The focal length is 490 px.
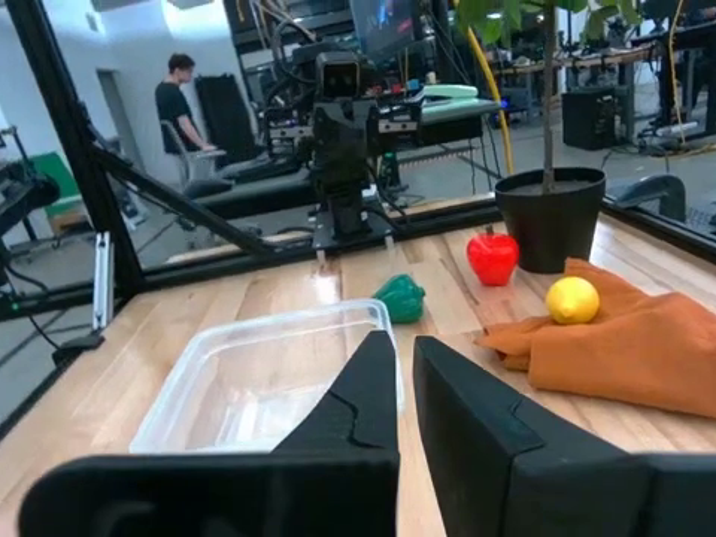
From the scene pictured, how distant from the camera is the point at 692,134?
3901mm

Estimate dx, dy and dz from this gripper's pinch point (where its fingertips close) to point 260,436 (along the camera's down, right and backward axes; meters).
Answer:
(0.113, -0.086, -0.270)

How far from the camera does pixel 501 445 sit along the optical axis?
6.2 cm

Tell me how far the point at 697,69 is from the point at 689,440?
465.3cm

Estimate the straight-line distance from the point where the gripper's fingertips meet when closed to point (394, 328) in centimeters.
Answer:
40.2

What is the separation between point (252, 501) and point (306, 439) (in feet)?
0.09

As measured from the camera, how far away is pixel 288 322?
0.42m

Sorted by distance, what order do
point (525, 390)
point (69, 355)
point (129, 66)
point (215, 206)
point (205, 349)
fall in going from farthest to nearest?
point (129, 66) > point (215, 206) > point (69, 355) > point (205, 349) > point (525, 390)

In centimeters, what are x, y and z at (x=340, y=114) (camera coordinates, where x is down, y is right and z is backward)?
(-17.6, -2.0, -55.4)

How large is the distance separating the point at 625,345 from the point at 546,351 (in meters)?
0.05

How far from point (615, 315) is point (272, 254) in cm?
50.7

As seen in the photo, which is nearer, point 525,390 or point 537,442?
point 537,442

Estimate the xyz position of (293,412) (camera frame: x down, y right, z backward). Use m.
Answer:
(0.120, -0.054, -0.401)

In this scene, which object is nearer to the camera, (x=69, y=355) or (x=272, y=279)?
(x=69, y=355)

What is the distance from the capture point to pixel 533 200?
0.52 m

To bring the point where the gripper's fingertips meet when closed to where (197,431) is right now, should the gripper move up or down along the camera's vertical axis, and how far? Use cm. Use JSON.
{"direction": "down", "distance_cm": 10.1}

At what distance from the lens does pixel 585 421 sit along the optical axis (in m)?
0.34

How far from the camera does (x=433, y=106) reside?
42.46 inches

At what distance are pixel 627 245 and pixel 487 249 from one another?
0.19m

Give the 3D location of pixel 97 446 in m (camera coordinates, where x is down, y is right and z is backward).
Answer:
(0.154, -0.225, -0.410)

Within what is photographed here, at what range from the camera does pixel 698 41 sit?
365.0cm

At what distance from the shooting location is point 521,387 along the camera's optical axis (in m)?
0.38

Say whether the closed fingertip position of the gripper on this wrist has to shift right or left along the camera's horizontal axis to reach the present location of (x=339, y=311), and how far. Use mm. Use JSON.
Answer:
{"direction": "left", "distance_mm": 25}

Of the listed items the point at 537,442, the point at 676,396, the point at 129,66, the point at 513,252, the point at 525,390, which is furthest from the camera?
the point at 129,66

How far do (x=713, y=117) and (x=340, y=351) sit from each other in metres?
4.61

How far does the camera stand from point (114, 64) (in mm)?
4426

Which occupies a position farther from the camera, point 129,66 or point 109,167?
point 129,66
